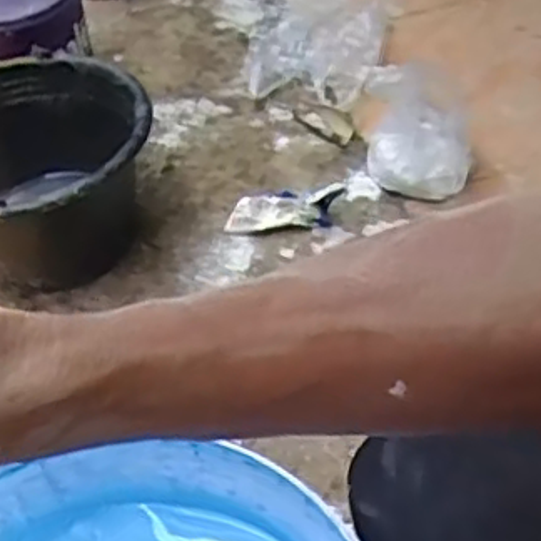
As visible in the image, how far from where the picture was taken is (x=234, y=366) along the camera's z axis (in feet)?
0.924

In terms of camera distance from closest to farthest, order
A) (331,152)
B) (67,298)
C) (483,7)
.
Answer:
(67,298) < (331,152) < (483,7)

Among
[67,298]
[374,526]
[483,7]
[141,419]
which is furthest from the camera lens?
[483,7]

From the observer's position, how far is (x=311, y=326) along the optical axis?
0.948ft

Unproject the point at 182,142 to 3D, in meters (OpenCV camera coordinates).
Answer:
(-0.128, -0.186, 1.341)

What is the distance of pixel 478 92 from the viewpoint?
136.5 centimetres

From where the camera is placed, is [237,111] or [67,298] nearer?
[67,298]

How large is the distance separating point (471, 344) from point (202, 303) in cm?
9.0

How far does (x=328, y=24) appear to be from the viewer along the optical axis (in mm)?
1476

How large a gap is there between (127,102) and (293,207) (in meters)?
0.255

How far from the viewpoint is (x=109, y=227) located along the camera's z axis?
1208 millimetres

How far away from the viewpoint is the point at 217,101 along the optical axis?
139.9 centimetres

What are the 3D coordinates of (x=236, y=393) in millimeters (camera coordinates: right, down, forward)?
(-11, 38, 287)

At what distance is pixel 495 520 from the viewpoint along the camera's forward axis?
57.6 centimetres

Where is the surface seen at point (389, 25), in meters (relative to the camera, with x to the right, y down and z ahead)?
(0.193, -0.397, 1.500)

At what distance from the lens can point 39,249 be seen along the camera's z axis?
3.718 ft

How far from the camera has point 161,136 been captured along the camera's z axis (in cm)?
135.2

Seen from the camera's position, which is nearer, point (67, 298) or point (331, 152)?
point (67, 298)

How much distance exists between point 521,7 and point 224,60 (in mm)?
493

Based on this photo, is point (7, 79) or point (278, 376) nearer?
point (278, 376)

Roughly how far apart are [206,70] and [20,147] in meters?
0.340

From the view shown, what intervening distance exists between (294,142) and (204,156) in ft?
0.430

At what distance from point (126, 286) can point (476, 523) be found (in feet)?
2.194
